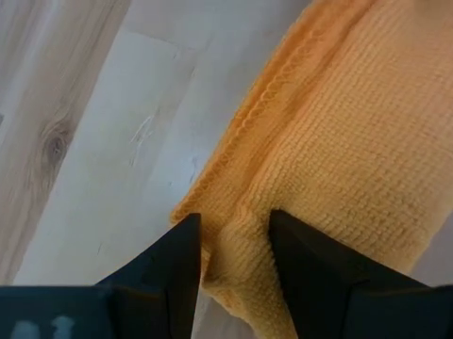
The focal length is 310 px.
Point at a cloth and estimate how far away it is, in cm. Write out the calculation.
Location: (366, 130)
Edges: (255, 82), (447, 214)
Span in the image = √((447 - 255)² + (214 - 82)²) = 233 px
Real span ≈ 7.4 cm
Distance = focal length × real span / span in the image = 310 × 7.4 / 233 = 9.8 cm
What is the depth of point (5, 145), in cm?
14.8
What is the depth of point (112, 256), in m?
0.128
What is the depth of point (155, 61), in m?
0.132
